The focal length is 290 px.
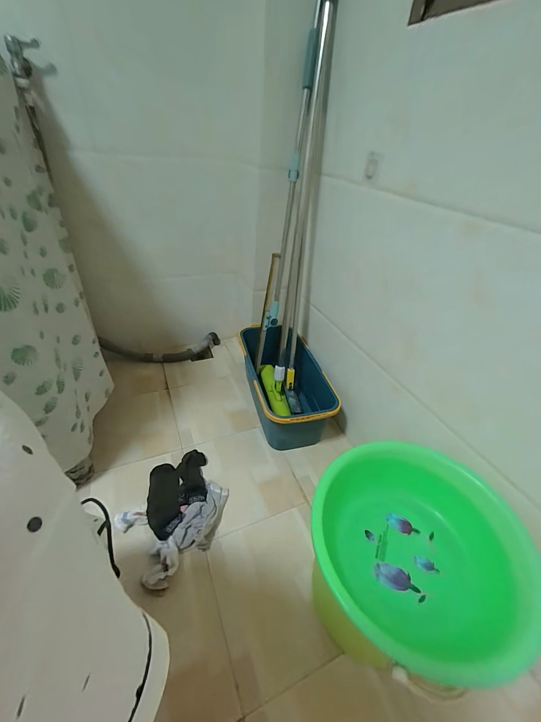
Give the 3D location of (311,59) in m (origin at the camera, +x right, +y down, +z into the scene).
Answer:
(0.110, -0.810, 0.792)

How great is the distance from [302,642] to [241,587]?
16.4cm

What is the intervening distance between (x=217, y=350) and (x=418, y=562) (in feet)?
3.612

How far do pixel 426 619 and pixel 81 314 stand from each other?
1.030 m

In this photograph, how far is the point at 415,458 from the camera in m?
0.598

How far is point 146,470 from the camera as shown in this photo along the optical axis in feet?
2.854

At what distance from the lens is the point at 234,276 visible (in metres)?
1.282

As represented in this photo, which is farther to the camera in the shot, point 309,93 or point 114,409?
point 114,409

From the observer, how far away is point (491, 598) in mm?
501

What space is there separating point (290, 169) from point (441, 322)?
0.640 meters

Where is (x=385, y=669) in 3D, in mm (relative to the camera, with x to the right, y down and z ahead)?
(218, 588, 562)

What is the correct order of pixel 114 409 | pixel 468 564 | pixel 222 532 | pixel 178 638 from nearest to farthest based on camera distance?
pixel 468 564, pixel 178 638, pixel 222 532, pixel 114 409

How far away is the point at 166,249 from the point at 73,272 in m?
0.412

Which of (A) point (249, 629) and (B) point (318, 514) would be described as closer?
(B) point (318, 514)

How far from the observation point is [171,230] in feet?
4.031

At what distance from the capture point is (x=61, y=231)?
0.916 metres

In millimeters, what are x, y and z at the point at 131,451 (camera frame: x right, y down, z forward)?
(-441, 286, 932)

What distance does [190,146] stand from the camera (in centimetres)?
91.8

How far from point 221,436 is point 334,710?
664 millimetres

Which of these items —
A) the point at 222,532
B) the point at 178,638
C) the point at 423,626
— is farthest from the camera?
the point at 222,532

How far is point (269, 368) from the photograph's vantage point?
133.5 cm

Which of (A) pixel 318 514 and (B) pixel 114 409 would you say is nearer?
(A) pixel 318 514

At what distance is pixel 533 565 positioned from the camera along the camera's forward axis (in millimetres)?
534
